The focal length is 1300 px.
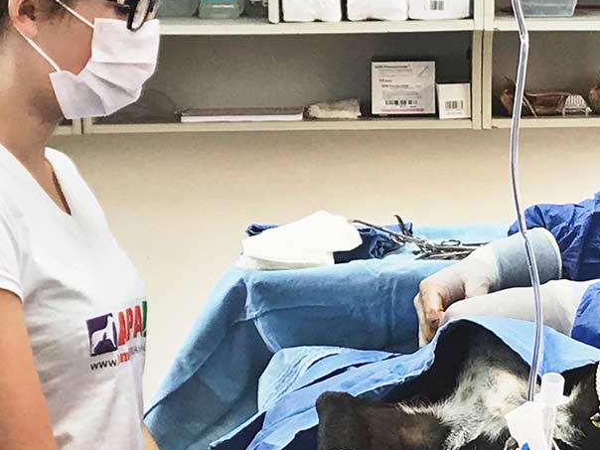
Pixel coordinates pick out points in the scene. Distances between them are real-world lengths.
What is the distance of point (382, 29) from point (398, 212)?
472 mm

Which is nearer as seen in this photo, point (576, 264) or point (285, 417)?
point (285, 417)

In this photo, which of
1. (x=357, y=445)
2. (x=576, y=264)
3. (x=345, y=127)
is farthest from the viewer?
(x=345, y=127)

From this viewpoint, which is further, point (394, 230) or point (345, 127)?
point (345, 127)

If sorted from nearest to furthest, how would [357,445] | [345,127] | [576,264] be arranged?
1. [357,445]
2. [576,264]
3. [345,127]

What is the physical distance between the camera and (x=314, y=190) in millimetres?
2673

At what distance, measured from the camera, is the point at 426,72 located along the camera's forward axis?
8.10ft

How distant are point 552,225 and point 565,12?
82 centimetres

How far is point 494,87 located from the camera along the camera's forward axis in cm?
257

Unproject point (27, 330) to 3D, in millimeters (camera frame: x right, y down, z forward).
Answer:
(-228, 88, 1096)

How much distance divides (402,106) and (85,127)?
0.61 metres

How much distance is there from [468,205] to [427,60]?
0.33 metres

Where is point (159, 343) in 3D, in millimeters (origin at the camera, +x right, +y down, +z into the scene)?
(-298, 251, 2774)

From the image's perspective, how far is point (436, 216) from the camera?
267 centimetres

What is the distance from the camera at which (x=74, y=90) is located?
1235 millimetres

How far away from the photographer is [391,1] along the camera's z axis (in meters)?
2.32

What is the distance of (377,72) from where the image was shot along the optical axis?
2484mm

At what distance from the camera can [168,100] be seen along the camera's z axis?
2616 millimetres

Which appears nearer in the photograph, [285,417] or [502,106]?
[285,417]

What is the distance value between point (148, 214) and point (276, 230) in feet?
3.33

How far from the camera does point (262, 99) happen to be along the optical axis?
2.63m

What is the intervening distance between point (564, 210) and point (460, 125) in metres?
0.77

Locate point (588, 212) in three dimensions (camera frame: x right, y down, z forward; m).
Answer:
(0.37, -0.02, 1.66)
